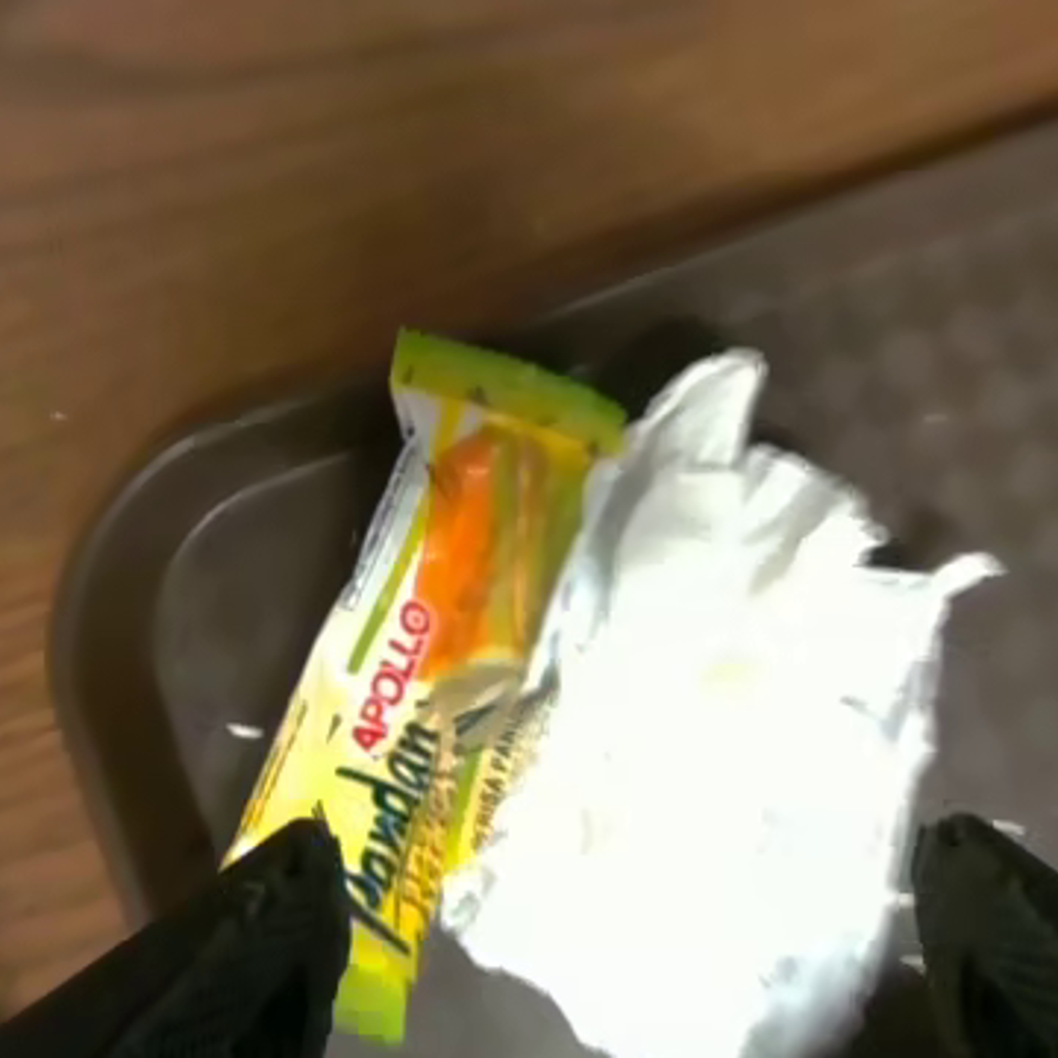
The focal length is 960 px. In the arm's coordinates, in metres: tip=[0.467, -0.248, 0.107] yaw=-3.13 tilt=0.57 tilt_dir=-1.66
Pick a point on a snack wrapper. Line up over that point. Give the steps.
Snack wrapper: at (427, 662)
Going straight down, the gripper lands at: (587, 759)
Error right in the picture ≈ -0.032 m
Error up in the picture ≈ 0.018 m
Picture right, in the arm's axes = (cos(yaw), sin(yaw)) = (cos(-3.13), sin(-3.13)) = (-1.000, -0.012)
Picture up, in the arm's axes = (-sin(yaw), cos(yaw)) = (0.012, -1.000)
Move = error right · picture right + error up · picture up = -0.032 · (-1.000, -0.012) + 0.018 · (0.012, -1.000) = (0.032, -0.018) m
New position = tip + move = (0.467, -0.248) + (0.032, -0.018) = (0.499, -0.266) m
Distance to move = √(0.032² + (-0.018)²) = 0.037 m
Lined up before moving (within 0.02 m)? 0.037 ≥ 0.02, so no
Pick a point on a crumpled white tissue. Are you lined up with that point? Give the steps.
Crumpled white tissue: at (706, 736)
Going straight down, the gripper lands at: (587, 759)
Error right in the picture ≈ 0.024 m
Error up in the picture ≈ 0.004 m
Picture right, in the arm's axes = (cos(yaw), sin(yaw)) = (cos(-3.13), sin(-3.13)) = (-1.000, -0.012)
Picture up, in the arm's axes = (-sin(yaw), cos(yaw)) = (0.012, -1.000)
Move = error right · picture right + error up · picture up = 0.024 · (-1.000, -0.012) + 0.004 · (0.012, -1.000) = (-0.024, -0.004) m
New position = tip + move = (0.467, -0.248) + (-0.024, -0.004) = (0.443, -0.252) m
Distance to move = √((-0.024)² + (-0.004)²) = 0.024 m
Lined up (within 0.02 m)? 0.024 ≥ 0.02, so no
